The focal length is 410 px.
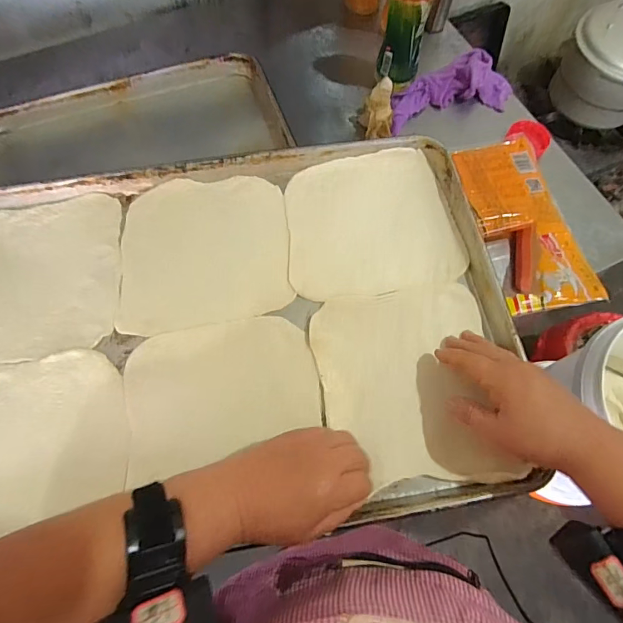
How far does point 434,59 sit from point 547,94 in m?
0.733

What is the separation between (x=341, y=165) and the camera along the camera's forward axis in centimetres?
50.5

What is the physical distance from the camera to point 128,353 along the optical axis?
0.429 metres

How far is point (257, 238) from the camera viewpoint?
476mm

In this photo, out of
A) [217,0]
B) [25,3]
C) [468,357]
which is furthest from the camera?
[217,0]

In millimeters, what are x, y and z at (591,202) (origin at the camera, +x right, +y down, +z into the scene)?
(425, -166, 629)

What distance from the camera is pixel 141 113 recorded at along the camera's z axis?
0.592 metres

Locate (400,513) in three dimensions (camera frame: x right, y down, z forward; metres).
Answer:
(0.076, 0.172, 0.353)

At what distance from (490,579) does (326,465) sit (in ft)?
3.551

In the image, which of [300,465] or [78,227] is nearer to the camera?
[300,465]

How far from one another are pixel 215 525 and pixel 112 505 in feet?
0.234

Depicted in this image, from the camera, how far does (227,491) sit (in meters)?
0.294

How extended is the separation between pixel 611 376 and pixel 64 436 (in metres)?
0.927

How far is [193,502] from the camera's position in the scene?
286 millimetres

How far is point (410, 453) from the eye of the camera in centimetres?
38.5

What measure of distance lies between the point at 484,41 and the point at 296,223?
3.612 ft

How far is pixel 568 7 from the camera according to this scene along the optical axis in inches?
48.68

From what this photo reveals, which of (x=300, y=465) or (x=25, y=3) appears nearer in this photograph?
(x=300, y=465)

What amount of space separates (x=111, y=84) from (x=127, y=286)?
0.325 metres

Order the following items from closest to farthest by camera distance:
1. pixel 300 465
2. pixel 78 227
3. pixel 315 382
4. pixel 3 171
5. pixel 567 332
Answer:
pixel 300 465 < pixel 315 382 < pixel 78 227 < pixel 3 171 < pixel 567 332

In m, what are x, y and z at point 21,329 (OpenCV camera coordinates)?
(-0.305, 0.018, 0.435)

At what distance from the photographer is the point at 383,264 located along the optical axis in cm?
47.0
